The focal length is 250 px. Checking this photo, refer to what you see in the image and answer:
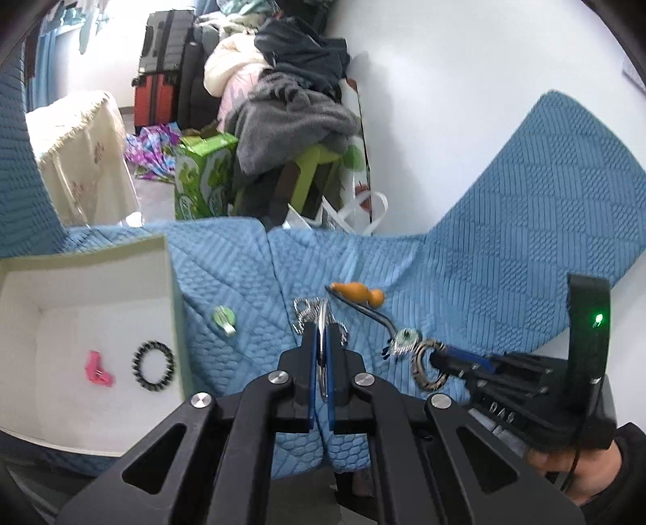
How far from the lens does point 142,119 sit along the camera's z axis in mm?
971

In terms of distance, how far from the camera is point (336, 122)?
547 mm

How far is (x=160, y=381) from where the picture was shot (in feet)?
0.647

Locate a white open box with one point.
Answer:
[101, 258]

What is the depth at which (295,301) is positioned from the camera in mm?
317

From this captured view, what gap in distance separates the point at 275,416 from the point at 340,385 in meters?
0.023

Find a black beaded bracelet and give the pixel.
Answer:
(154, 366)

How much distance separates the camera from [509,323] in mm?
357

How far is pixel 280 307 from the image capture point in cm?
30.6

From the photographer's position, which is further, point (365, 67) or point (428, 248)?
point (365, 67)

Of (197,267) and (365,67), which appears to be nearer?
(197,267)

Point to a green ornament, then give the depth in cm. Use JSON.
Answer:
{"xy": [224, 317], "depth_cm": 26.3}

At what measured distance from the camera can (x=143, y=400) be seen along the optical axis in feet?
0.589

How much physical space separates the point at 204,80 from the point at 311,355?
126.7cm

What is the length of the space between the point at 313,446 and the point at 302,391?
0.202m

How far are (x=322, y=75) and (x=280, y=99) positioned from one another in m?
0.196

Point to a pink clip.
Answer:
(98, 368)

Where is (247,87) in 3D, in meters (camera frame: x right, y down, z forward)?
(-0.262, -0.648, 0.698)

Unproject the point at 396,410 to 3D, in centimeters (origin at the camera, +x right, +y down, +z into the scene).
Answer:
(2.3, 4.2, 6.2)

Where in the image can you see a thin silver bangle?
[322, 351]

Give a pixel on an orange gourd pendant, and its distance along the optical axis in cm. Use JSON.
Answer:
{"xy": [357, 293], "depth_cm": 34.0}

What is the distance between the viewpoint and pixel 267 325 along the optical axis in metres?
0.286

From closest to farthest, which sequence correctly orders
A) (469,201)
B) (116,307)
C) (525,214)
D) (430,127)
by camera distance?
(116,307), (525,214), (469,201), (430,127)
